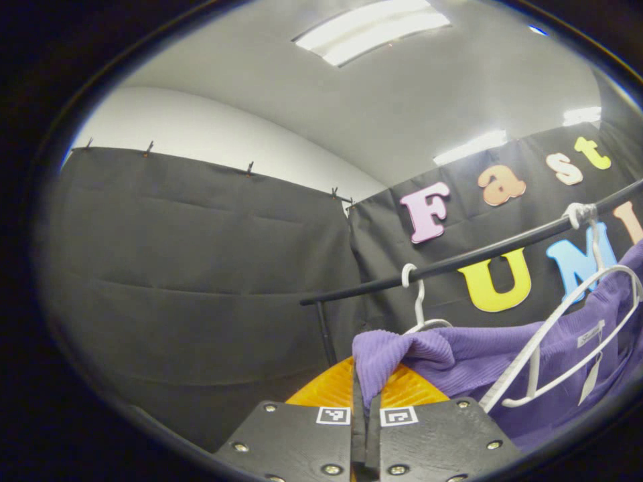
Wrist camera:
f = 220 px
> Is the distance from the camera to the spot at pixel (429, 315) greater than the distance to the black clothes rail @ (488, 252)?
yes
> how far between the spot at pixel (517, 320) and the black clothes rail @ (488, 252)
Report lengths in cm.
Straight-line distance, the spot at pixel (517, 320) to the black clothes rail @ (488, 252): 67.4 cm.
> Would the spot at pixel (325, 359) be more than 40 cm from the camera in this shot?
yes
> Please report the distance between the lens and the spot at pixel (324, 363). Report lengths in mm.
The depth of the spot at pixel (324, 363) is 773 mm.
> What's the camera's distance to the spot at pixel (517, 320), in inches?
Looking through the camera, the spot at pixel (517, 320) is about 19.1 in away.
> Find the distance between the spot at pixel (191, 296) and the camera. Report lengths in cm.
Relative to the camera, the spot at pixel (191, 296) sits at a depth of 64.1 cm.
